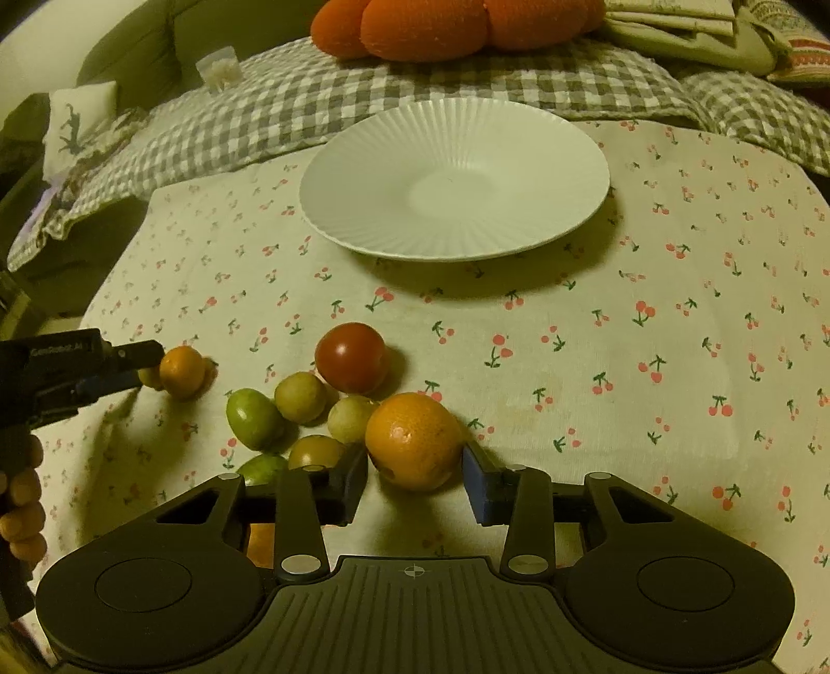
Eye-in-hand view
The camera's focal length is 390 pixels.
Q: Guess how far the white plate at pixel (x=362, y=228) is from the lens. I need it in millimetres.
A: 231 millimetres
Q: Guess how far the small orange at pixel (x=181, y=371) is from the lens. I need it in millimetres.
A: 220 millimetres
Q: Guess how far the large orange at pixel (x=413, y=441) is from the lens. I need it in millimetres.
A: 150 millimetres
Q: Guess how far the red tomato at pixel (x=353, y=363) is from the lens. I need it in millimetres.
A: 185 millimetres
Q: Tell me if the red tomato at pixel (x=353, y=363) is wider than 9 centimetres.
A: nope
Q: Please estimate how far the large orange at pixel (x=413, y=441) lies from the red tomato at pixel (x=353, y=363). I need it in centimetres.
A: 5.5 centimetres
